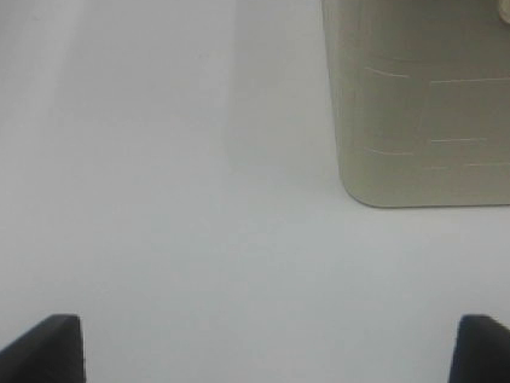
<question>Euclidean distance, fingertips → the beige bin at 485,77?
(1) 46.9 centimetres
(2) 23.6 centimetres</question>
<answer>(2) 23.6 centimetres</answer>
